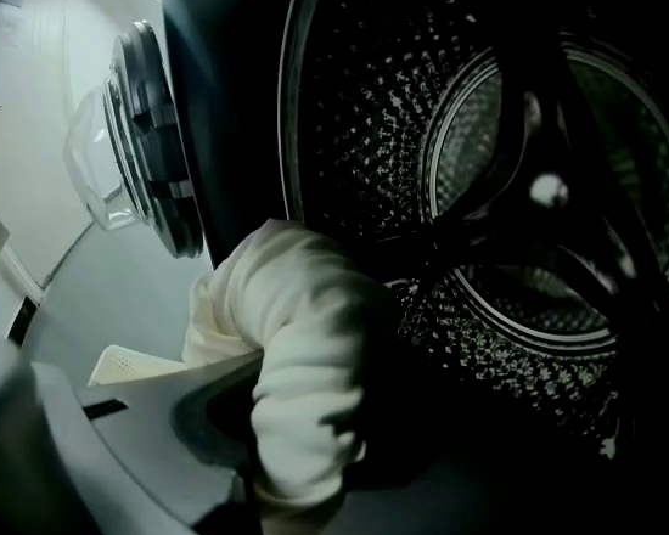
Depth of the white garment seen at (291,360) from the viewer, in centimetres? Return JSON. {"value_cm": 7.0}
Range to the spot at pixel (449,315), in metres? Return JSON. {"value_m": 0.332}
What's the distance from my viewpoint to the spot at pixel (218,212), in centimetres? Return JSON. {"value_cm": 14.5}
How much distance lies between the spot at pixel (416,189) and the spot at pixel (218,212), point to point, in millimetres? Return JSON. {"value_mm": 372}
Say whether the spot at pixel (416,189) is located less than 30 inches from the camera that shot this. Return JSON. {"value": true}
